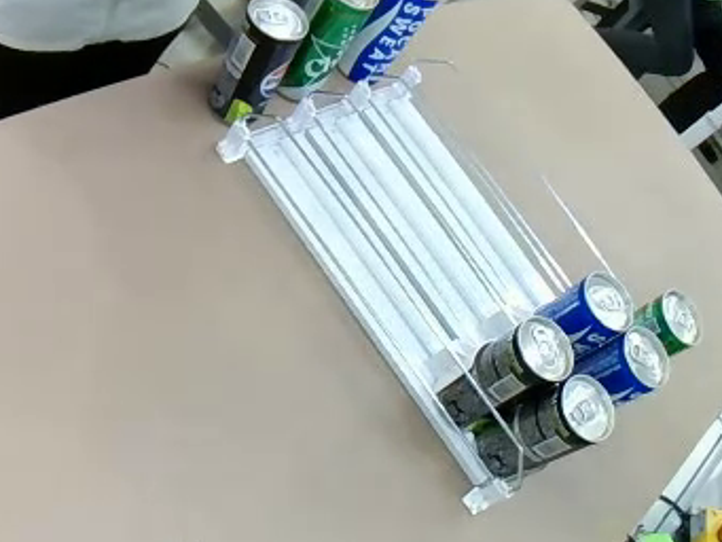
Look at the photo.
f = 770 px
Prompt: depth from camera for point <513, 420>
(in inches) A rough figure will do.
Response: 23 in.

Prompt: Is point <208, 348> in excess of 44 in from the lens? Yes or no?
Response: No.

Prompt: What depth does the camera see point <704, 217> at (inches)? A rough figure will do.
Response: 39 in.

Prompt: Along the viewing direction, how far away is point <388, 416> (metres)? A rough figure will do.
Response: 0.61 m.

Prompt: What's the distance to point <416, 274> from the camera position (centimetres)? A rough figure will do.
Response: 69 cm.

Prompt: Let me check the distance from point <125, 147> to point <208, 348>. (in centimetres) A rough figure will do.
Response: 19 cm.

